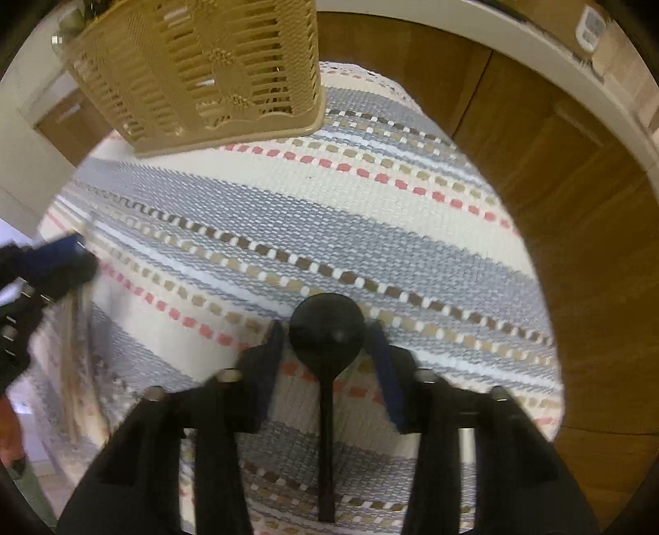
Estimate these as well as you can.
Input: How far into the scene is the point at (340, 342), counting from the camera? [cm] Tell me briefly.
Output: Roughly 11.2 centimetres from the viewpoint.
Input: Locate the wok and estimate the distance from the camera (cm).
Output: There isn't a wok in this view.
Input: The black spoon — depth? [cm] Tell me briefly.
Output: Somewhere near 11.4 centimetres.
